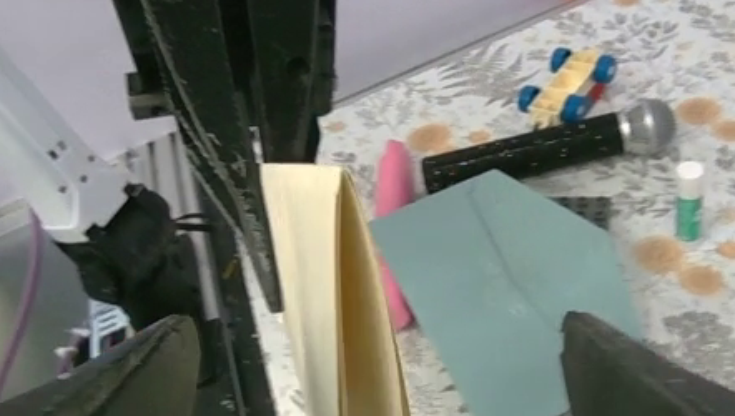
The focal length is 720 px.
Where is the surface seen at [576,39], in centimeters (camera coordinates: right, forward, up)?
(23.7, 81.7, 19.1)

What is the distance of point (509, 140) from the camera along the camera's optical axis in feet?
2.204

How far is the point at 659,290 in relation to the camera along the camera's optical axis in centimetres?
55.4

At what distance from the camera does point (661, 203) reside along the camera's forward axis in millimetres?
614

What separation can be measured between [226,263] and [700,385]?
65.4cm

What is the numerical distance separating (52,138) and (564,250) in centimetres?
40.3

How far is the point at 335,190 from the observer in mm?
113

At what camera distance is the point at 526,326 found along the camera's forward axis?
54.3cm

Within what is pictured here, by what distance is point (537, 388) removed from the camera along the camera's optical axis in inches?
20.23

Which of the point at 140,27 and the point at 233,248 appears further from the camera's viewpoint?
the point at 233,248

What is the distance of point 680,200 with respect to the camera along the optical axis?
0.540 metres

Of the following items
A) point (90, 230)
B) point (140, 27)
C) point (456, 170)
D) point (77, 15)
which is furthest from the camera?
point (77, 15)

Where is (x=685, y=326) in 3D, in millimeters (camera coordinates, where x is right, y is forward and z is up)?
(237, 525, -89)

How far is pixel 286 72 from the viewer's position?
22.6 centimetres

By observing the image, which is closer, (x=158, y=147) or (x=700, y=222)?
(x=700, y=222)

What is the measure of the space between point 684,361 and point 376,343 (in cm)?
45.9

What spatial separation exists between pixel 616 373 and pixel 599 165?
58.1 centimetres

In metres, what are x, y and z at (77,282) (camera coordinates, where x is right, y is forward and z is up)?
(-0.309, 0.769, -0.079)

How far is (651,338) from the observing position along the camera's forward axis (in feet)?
1.726

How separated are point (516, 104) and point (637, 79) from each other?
14.1 centimetres

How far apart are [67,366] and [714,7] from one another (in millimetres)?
768

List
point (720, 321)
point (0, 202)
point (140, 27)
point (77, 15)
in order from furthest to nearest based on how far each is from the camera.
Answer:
1. point (0, 202)
2. point (77, 15)
3. point (720, 321)
4. point (140, 27)

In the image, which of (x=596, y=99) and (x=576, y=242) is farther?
(x=596, y=99)
